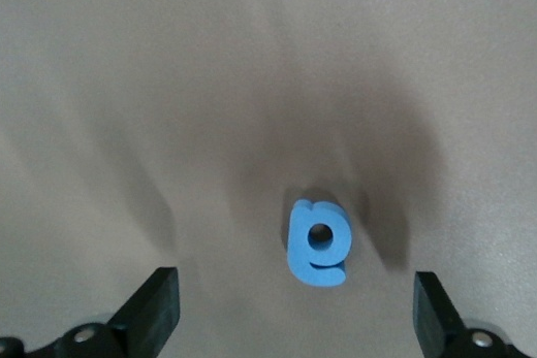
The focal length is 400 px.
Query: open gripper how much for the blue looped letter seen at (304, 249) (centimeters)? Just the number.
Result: 2.4
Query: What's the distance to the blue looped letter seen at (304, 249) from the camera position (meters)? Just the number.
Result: 0.151
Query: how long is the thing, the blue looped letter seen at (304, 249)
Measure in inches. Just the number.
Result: 1.3
